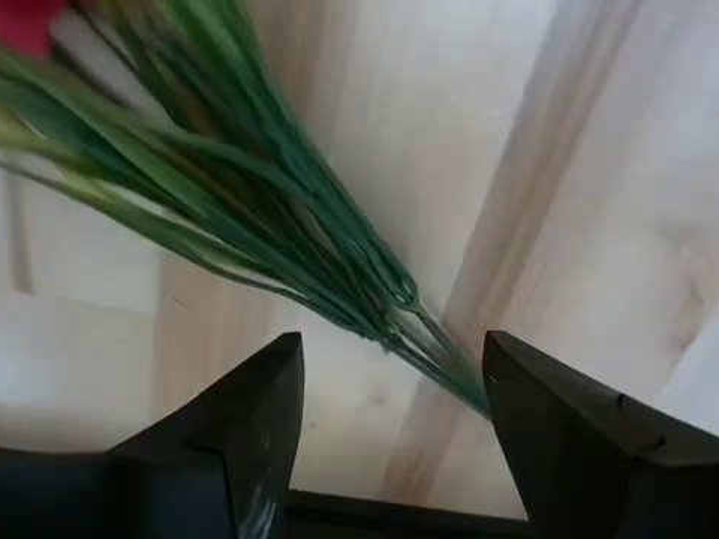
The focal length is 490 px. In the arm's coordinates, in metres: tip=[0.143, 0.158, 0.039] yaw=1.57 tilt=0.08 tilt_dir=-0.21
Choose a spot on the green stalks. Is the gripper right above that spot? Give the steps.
Green stalks: at (313, 255)
Going straight down, the gripper lands at: (389, 277)
Offset right in the picture ≈ -0.022 m
Offset up in the picture ≈ 0.008 m
Picture right, in the arm's axes = (cos(yaw), sin(yaw)) = (cos(1.57), sin(1.57)) = (0.001, 1.000)
Picture up, in the arm's axes = (-sin(yaw), cos(yaw)) = (-1.000, 0.001)
Move = offset right × picture right + offset up × picture up = -0.022 × (0.001, 1.000) + 0.008 × (-1.000, 0.001) = (-0.008, -0.022) m
Target = tip + move = (0.143, 0.158) + (-0.008, -0.022) = (0.135, 0.136) m
Length of the move = √((-0.008)² + (-0.022)²) = 0.023 m
Lined up (within 0.02 m)? 0.023 ≥ 0.02, so no
